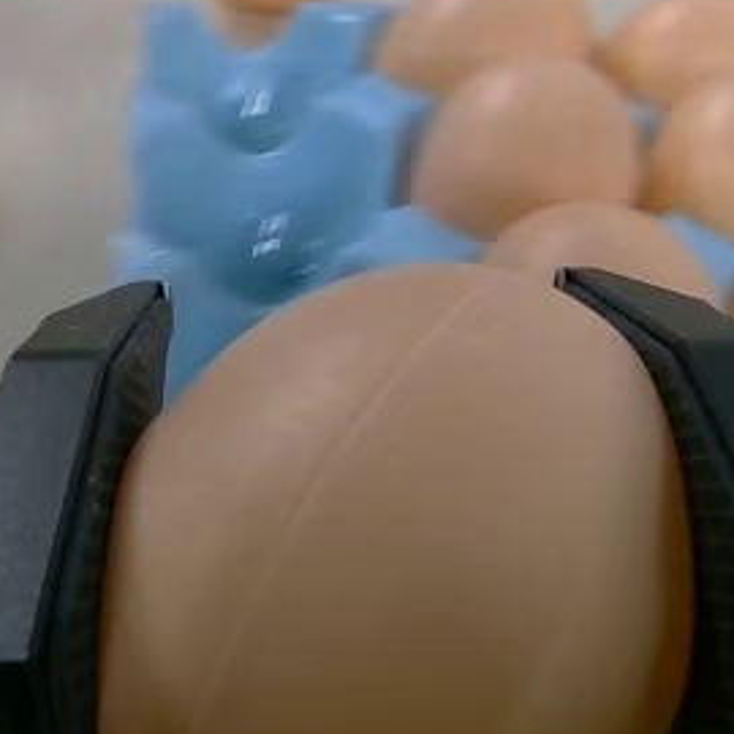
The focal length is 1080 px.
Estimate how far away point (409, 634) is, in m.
0.063
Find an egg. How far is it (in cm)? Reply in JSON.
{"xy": [398, 621], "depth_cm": 6.4}
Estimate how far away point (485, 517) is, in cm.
6.6
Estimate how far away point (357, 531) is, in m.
0.066
